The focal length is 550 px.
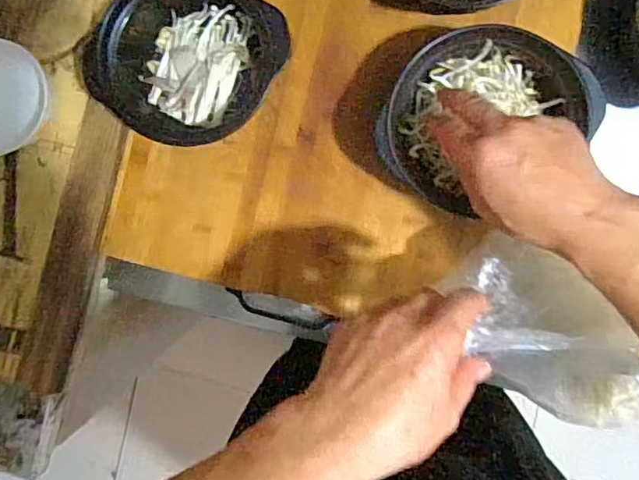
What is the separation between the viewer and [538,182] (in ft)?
1.230

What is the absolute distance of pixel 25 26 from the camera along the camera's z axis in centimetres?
55.5

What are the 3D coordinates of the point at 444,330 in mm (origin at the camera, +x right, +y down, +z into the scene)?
(76, 53, 347)

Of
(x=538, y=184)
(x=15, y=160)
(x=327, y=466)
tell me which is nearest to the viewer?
(x=327, y=466)

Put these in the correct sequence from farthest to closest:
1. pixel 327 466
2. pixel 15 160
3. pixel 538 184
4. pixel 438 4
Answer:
pixel 15 160 > pixel 438 4 > pixel 538 184 > pixel 327 466

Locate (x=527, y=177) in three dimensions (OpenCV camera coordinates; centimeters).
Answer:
(14.2, -4.3, 37.6)

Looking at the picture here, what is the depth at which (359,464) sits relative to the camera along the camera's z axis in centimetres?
33.8

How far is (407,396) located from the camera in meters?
0.340

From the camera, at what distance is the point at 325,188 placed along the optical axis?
0.584 meters

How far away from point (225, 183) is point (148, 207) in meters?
0.090

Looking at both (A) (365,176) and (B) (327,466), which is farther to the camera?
(A) (365,176)

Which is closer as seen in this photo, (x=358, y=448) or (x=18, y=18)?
(x=358, y=448)

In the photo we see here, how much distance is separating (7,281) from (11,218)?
0.067 meters

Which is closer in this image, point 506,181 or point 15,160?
point 506,181

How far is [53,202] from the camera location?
1.941 feet

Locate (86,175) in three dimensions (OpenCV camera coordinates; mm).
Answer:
(-252, -71, 587)

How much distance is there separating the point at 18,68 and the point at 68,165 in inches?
4.37

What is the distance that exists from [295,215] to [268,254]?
5.1cm

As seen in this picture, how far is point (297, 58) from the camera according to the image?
1.851ft

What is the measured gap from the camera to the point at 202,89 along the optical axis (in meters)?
0.550

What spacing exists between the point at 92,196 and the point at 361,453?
1.333 feet

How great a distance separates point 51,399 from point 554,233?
1.819 ft

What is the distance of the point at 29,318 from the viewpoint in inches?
24.10
